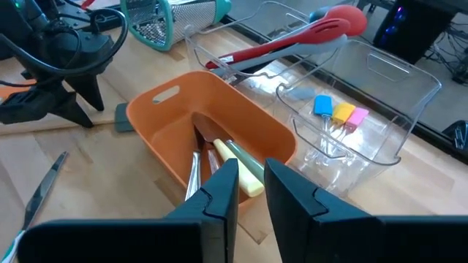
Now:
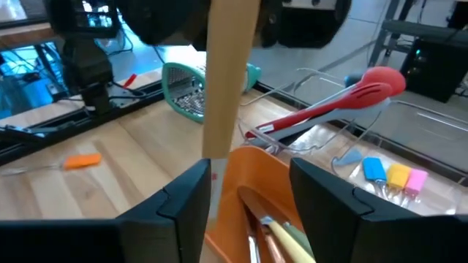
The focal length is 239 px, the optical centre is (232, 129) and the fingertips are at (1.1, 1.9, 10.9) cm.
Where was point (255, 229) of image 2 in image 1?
[201, 148]
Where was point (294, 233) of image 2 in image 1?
[234, 147]
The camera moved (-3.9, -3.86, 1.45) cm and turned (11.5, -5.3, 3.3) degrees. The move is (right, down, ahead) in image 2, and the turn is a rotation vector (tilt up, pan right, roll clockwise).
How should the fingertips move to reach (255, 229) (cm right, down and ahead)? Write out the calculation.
Same point in image 1: (201, 148)
Lens distortion: small
Corrected for the turn = (201, 148) rotated by (-11.5, 5.3, -3.3) degrees = (225, 199)
Parallax in x = 225 - 255 = -30 px
Pixels from centre = 225 - 232 = -7 px
Depth = (focal length · move right - pixels from centre · move ahead) / parallax = (239 · (-3.9) - (-7) · 1.45) / (-30) = (-932.1 - (-10.15)) / (-30) = -921.95 / (-30) = 30.7 cm
Right of the camera ≈ 3.0 cm
Down from the camera ≈ 13.0 cm
From the fingertips = (right, down, depth) - fingertips = (3.0, 13.0, 30.7) - (1.1, 1.9, 10.9) = (1.9, 11.1, 19.8) cm
If I closed now, would that point be between the fingertips? no
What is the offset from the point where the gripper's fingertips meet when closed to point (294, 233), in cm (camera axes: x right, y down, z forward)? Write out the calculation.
Same point in image 1: (234, 147)
Lens distortion: small
Corrected for the turn = (234, 147) rotated by (-11.5, 5.3, -3.3) degrees = (259, 196)
Parallax in y = 196 - 233 = -37 px
Pixels from centre = 196 - 129 = 67 px
Depth = (focal length · move down - pixels from centre · move ahead) / parallax = (239 · (-3.86) - 67 · 1.45) / (-37) = (-922.54 - 97.15) / (-37) = -1019.69 / (-37) = 27.6 cm
Right of the camera ≈ 7.2 cm
Down from the camera ≈ 12.2 cm
From the fingertips = (right, down, depth) - fingertips = (7.2, 12.2, 27.6) - (1.1, 1.9, 10.9) = (6.1, 10.3, 16.7) cm
If I closed now, would that point be between the fingertips? no
